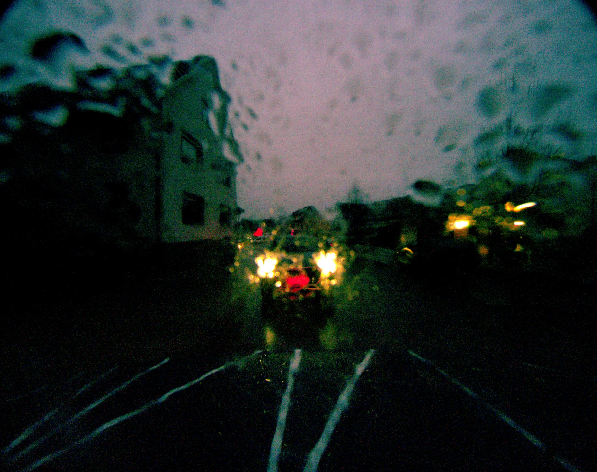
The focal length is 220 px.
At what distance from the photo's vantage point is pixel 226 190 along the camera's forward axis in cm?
1455

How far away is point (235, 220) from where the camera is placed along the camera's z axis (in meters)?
16.3

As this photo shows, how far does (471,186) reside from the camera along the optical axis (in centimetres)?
4211

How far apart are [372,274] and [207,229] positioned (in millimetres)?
8716

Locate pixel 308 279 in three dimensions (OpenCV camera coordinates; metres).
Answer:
(0.22, 1.02, 5.13)

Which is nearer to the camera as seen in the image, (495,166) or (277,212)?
(495,166)

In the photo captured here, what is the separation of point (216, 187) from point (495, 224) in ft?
57.7

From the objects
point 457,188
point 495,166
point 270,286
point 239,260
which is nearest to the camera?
point 270,286

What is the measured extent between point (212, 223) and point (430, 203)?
40.2 metres

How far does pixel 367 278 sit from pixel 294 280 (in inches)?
184

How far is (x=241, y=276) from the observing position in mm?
9381

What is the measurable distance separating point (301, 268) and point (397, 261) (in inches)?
346

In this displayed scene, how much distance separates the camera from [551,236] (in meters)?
20.0

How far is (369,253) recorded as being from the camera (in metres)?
19.8

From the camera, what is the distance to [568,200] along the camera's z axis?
1902cm

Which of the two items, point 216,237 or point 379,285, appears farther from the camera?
point 216,237

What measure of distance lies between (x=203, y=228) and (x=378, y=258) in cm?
1216

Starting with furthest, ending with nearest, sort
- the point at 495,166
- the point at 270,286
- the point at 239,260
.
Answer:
the point at 239,260 → the point at 495,166 → the point at 270,286

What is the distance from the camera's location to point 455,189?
44236mm

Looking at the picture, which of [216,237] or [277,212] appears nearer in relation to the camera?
[216,237]

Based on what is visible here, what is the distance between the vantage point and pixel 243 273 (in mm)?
10120

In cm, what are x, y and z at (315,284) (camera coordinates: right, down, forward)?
(37, 113, 507)

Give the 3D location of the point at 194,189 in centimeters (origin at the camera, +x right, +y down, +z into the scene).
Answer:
(-502, -222, 1054)
